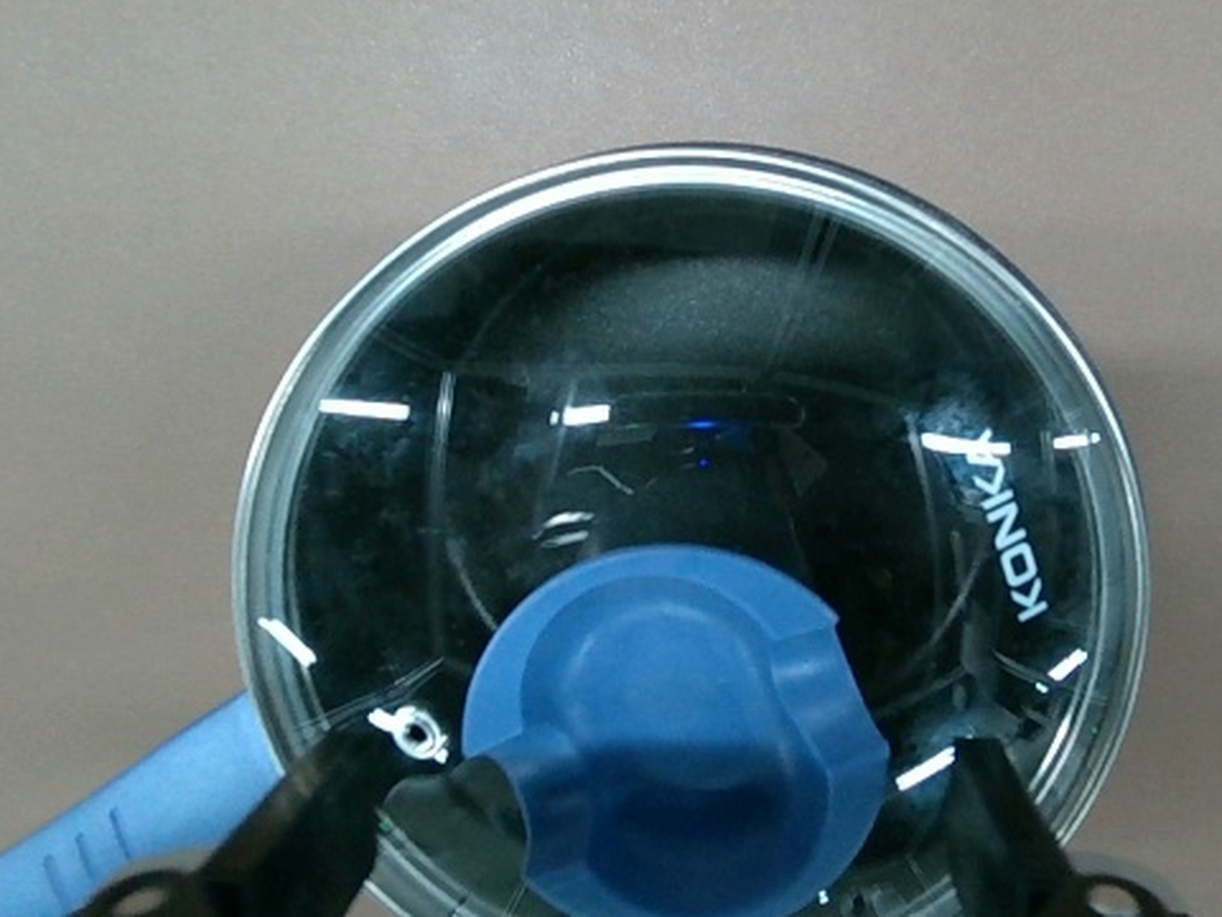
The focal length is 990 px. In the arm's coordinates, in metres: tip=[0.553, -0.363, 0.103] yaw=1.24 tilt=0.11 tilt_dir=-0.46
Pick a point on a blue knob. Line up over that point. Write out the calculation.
Blue knob: at (663, 742)
Spot straight below the gripper: (666, 756)
Error right in the image ≈ 0.001 m
Error up in the image ≈ 0.014 m
Image right, in the arm's axes = (cos(yaw), sin(yaw)) = (cos(1.24), sin(1.24)) = (0.325, 0.946)
Image up, in the arm's axes = (-sin(yaw), cos(yaw)) = (-0.946, 0.325)
Move = error right × image right + error up × image up = 0.001 × (0.325, 0.946) + 0.014 × (-0.946, 0.325) = (-0.013, 0.005) m
New position = tip + move = (0.553, -0.363) + (-0.013, 0.005) = (0.540, -0.358) m
Length of the move = √((-0.013)² + 0.005²) = 0.014 m
Lined up before moving (within 0.02 m)? 0.014 < 0.02, so yes
